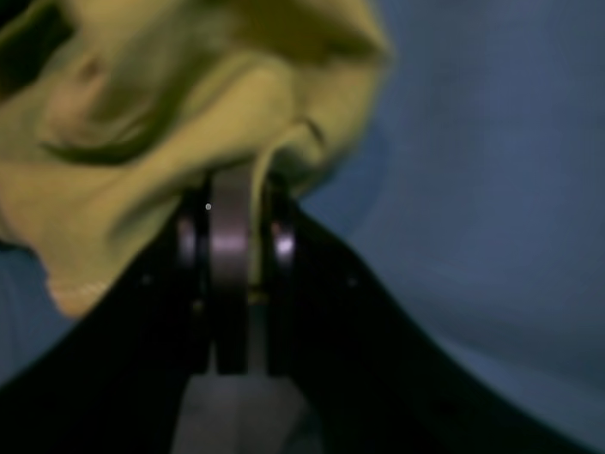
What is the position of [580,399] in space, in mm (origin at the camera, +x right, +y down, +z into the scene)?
(50, 32, 92)

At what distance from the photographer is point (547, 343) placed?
3.77 inches

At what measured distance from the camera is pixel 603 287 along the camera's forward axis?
0.092 metres

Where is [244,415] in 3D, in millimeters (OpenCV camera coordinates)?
(-17, 53, 131)

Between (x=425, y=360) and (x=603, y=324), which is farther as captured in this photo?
(x=603, y=324)

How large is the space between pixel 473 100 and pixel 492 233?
2.9 centimetres

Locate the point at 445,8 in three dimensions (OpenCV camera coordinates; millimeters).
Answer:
(33, -51, 114)

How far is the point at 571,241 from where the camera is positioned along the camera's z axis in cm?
9.6

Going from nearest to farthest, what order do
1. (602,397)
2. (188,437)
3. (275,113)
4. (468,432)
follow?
(468,432) → (602,397) → (275,113) → (188,437)

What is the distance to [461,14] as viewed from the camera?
112 millimetres

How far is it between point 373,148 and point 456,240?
0.029 metres

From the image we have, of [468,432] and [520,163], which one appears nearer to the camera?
[468,432]

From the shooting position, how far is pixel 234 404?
0.133 meters

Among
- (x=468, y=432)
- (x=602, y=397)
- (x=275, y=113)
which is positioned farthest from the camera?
(x=275, y=113)

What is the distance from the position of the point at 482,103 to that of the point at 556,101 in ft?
0.045

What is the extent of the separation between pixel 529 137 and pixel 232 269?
0.216ft

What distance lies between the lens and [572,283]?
0.311 ft

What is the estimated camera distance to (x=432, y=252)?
10.9 centimetres

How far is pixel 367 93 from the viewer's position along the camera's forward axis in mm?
114

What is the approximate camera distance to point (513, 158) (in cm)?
10.3

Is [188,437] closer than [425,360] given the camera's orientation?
No

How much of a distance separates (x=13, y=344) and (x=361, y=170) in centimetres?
19.3
